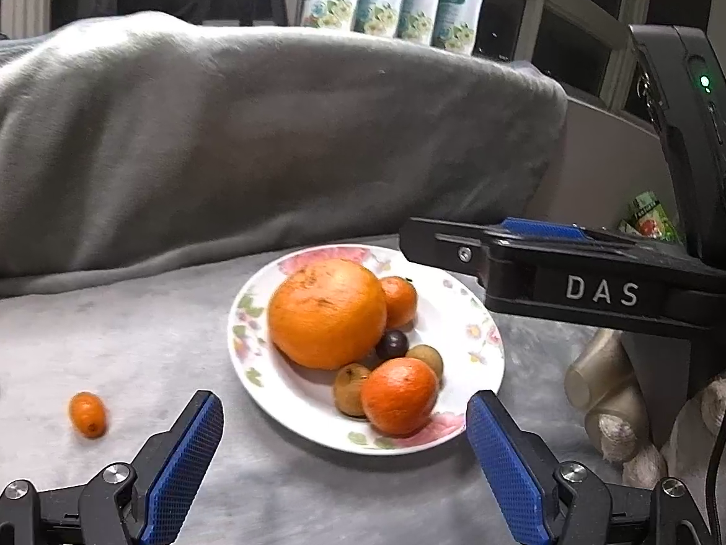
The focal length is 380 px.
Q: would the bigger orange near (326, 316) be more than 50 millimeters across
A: Yes
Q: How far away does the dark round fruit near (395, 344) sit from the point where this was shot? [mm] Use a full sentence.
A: The camera's distance to the dark round fruit near (395, 344) comes out to 245 millimeters.
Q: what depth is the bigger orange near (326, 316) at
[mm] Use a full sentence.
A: As far as I can tell, the bigger orange near (326, 316) is 207 millimeters from the camera.
